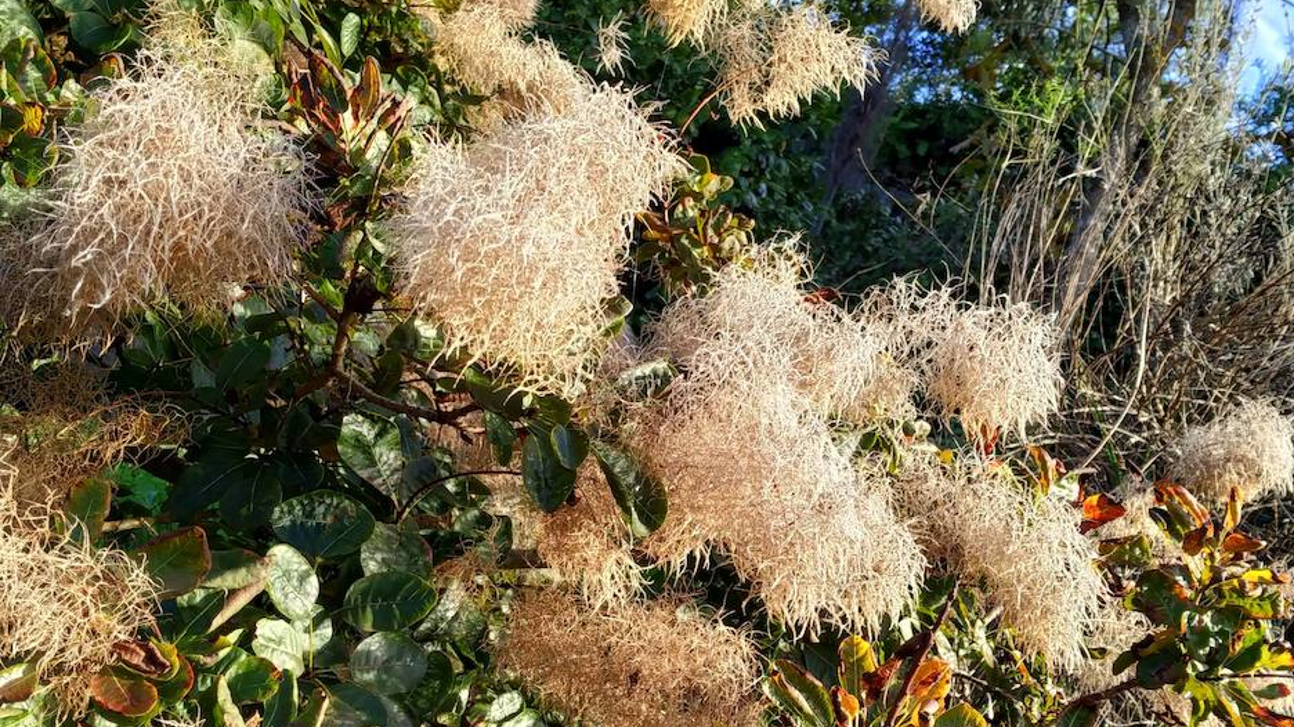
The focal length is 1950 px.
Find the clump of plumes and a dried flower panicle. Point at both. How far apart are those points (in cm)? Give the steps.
Clump of plumes: pixel (780, 449), depth ~ 102.5 cm
Dried flower panicle: pixel (528, 235), depth ~ 91.3 cm
Difference across the image ~ 15.7 cm
Depth difference = 102.5 - 91.3 = 11.2 cm
Straight-line distance = sqrt(difference across the image**2 + depth difference**2) = sqrt(15.7**2 + 11.2**2) = 19.3 cm
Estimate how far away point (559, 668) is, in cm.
117.4
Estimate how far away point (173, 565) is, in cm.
96.2
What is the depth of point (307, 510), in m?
1.075
